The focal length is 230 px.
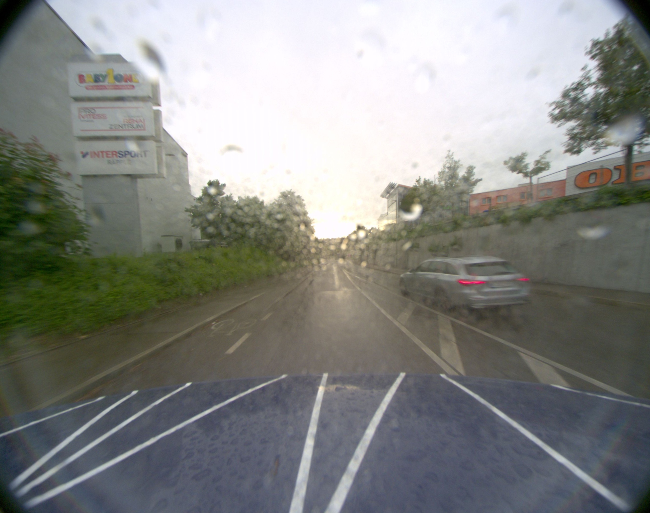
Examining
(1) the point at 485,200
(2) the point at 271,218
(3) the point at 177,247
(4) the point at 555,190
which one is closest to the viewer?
(3) the point at 177,247

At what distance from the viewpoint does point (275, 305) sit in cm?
812

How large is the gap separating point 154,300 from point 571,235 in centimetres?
1418

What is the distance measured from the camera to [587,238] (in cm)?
785

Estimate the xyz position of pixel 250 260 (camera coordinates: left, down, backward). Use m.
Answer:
(5.53, 0.08, -16.63)

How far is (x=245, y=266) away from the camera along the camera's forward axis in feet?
48.0

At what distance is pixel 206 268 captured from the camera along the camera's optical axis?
10.6 m

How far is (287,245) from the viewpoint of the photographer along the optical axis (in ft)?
109

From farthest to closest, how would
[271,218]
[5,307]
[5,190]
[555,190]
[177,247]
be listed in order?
[555,190] > [271,218] > [177,247] > [5,190] > [5,307]

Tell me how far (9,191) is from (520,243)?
53.8 feet

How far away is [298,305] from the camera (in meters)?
8.33

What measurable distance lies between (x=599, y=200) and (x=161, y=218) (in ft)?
87.4

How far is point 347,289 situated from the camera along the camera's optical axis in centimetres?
1187

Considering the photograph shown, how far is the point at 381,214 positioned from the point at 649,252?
58312 millimetres

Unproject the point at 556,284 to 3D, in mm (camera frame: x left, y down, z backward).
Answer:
(-4065, 446, -4025)

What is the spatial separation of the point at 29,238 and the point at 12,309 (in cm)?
138

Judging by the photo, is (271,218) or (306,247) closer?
(271,218)

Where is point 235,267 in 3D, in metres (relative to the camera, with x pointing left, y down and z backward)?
(5.19, 0.48, -13.08)

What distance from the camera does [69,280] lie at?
5150 millimetres

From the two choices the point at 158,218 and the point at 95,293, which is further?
the point at 158,218

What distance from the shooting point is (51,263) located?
484 cm

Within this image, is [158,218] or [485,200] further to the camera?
[485,200]

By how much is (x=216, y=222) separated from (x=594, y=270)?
898 inches
